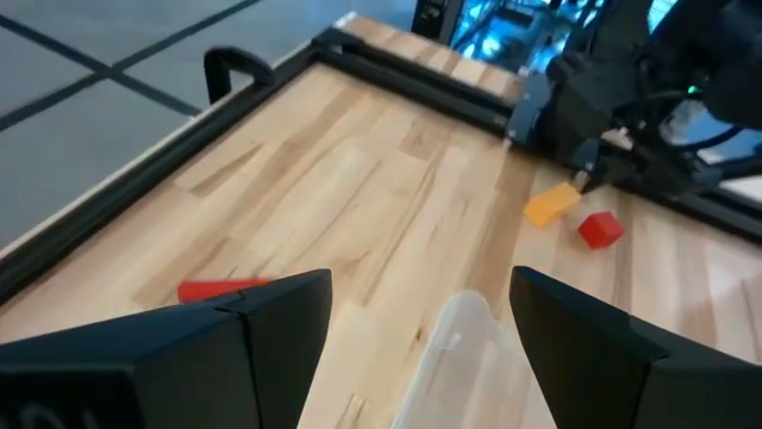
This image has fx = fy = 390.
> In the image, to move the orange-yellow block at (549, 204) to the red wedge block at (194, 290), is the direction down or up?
Down
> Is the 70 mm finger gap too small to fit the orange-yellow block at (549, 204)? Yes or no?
No
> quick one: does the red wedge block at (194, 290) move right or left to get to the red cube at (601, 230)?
Right
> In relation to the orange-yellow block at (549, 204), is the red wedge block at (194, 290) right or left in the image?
Left
